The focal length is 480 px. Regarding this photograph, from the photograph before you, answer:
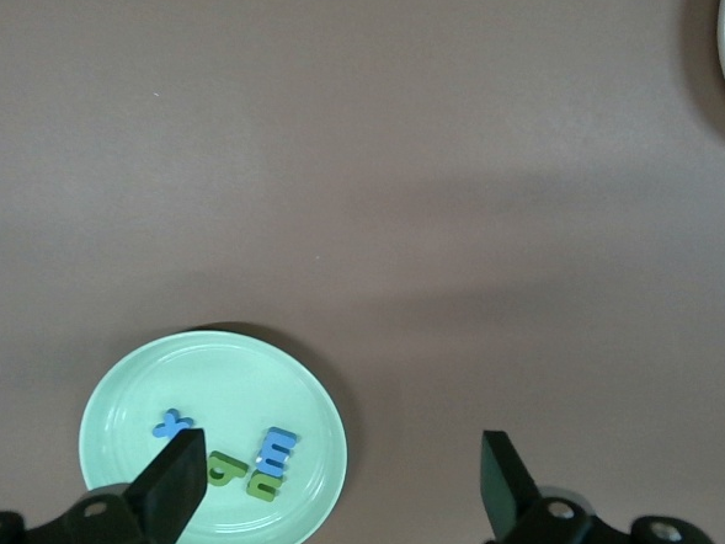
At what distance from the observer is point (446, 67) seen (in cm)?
34.1

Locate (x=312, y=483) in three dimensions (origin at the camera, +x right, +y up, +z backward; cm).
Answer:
(-4.1, -17.2, -38.6)

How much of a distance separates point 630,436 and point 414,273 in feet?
0.786

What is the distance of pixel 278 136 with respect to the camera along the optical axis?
1.132 feet

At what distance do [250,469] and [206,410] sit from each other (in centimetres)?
6.2

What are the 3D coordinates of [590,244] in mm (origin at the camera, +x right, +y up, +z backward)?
(179, 22, -369)

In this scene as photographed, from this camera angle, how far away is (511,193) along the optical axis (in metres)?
0.359

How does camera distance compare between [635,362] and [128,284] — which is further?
[635,362]

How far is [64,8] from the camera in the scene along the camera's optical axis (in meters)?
0.324

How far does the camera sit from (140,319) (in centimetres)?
36.6

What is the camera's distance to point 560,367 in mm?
387

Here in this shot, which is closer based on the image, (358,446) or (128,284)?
(128,284)

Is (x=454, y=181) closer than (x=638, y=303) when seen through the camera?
Yes

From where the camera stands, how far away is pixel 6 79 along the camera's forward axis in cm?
33.1

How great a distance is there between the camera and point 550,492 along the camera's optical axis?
407 millimetres

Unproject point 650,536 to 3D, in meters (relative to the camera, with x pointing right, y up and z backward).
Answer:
(0.058, -0.053, -0.093)

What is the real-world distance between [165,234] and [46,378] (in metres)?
0.150

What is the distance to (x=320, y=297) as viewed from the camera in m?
0.368

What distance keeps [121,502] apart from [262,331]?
0.264 meters

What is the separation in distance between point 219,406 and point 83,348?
113 millimetres

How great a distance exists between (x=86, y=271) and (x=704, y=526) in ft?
1.866
